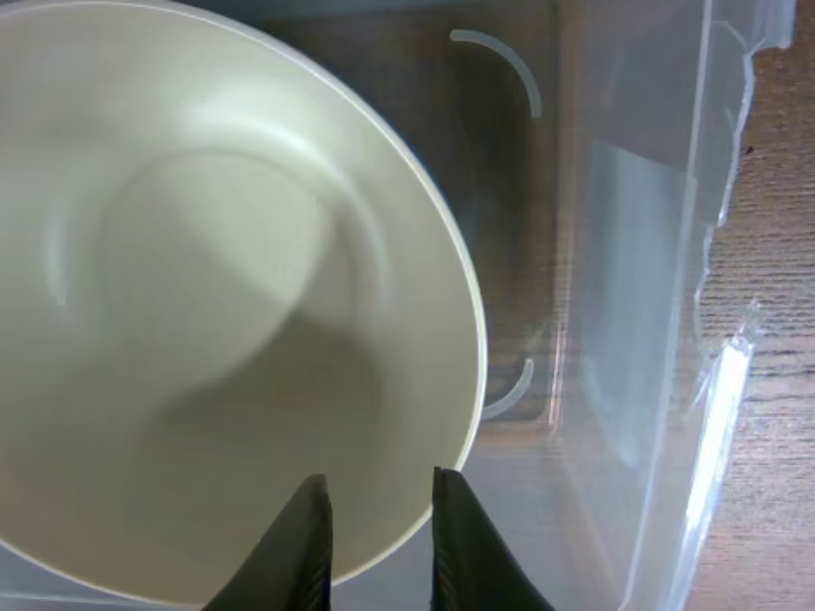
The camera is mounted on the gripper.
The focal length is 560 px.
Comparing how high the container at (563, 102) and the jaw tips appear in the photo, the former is higher.
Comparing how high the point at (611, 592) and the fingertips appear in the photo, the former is lower.
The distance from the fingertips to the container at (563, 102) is 0.147 meters.
